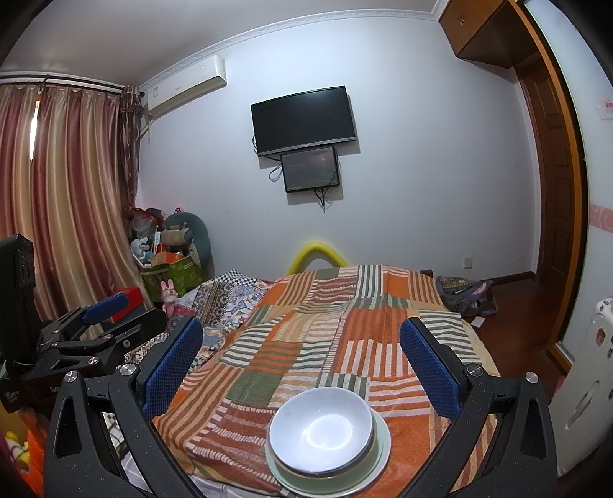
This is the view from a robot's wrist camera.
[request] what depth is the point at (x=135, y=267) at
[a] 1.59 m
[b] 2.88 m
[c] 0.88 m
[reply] a
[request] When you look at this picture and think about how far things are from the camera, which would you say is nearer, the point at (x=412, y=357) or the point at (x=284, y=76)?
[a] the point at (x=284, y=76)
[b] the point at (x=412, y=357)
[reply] b
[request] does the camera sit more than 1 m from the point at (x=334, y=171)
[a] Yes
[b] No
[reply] a
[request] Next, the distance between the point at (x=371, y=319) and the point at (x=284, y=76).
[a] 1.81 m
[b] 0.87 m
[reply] a
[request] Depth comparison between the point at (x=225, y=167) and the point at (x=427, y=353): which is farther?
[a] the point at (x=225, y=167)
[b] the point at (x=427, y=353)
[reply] a
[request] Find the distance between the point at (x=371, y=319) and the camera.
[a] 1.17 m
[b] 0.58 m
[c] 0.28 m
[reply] b
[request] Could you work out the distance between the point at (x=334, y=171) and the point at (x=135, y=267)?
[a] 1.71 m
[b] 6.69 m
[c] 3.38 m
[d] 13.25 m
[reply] a
